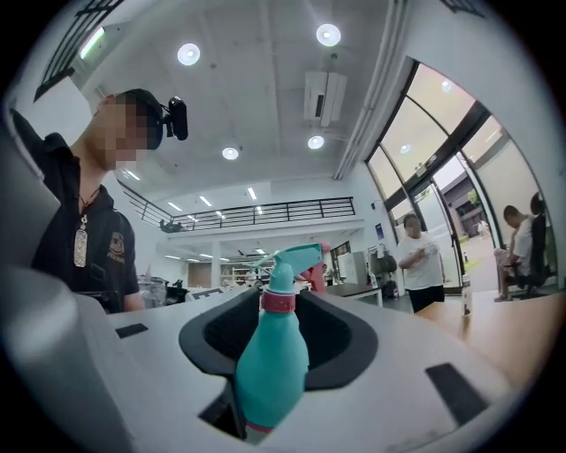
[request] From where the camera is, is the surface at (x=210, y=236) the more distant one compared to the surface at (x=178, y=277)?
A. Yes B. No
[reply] B.
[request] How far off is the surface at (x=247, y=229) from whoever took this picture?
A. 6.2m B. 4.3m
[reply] B.
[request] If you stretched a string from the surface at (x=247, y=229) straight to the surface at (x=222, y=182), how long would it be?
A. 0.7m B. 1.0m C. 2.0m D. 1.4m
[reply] C.
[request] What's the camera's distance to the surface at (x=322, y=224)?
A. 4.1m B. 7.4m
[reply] A.
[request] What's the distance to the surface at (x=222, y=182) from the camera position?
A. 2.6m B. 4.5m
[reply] B.
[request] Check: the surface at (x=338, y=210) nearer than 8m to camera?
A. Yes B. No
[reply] A.
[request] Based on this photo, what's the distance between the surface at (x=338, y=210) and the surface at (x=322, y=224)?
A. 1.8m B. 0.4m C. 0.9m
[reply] C.
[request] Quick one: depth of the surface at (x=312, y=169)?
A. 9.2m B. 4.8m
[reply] B.
